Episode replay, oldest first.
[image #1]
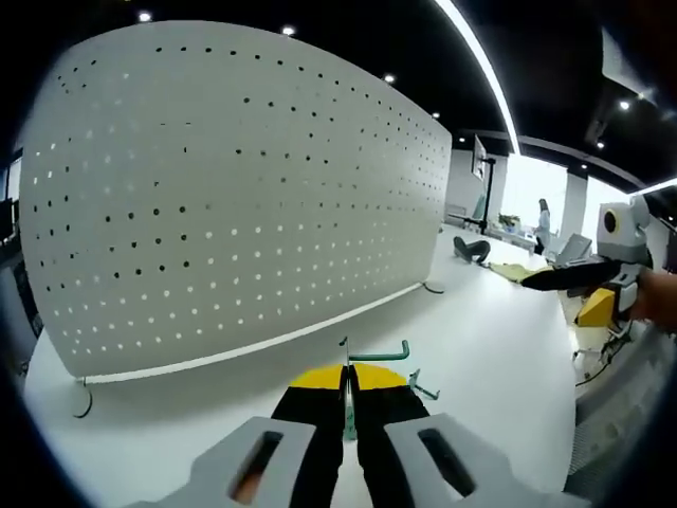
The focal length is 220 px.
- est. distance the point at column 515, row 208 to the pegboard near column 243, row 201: 225 inches
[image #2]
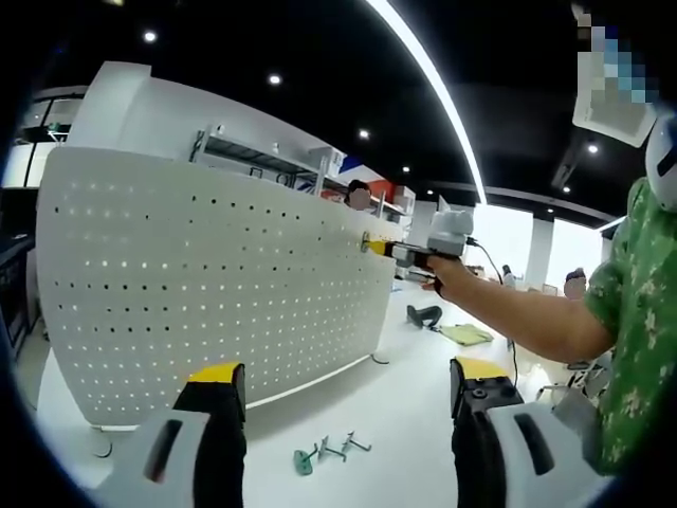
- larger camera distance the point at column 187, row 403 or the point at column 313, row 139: The point at column 313, row 139
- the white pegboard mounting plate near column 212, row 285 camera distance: 9 inches
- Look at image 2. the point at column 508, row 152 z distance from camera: 103 inches
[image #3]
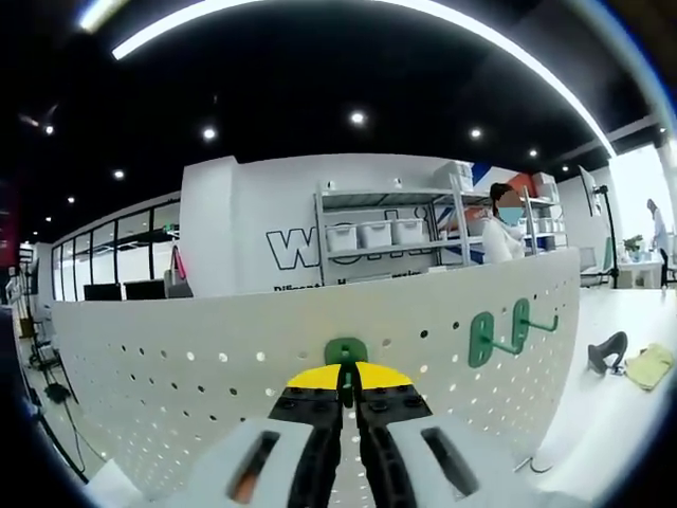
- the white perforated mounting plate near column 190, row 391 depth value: 4 inches
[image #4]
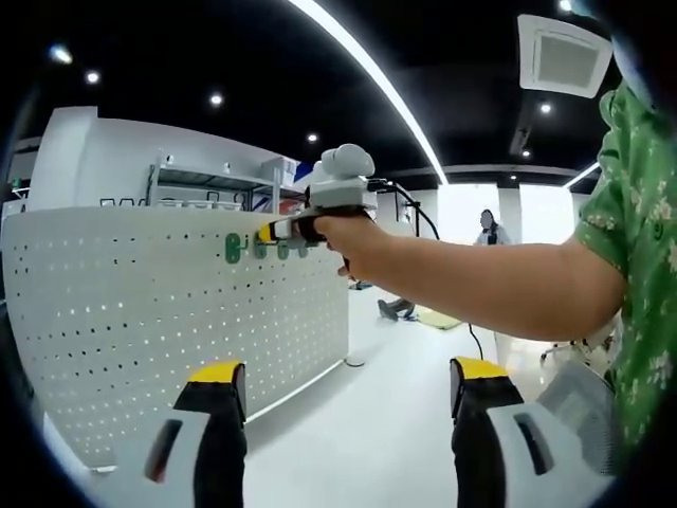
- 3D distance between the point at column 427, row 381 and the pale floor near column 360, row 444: 10 inches
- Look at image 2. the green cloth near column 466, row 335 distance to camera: 32 inches
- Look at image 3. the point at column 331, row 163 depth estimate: 105 inches
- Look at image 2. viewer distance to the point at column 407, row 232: 193 inches
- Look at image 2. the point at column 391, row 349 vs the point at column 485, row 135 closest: The point at column 391, row 349
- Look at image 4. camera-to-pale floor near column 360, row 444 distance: 11 inches
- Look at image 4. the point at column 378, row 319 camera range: 36 inches
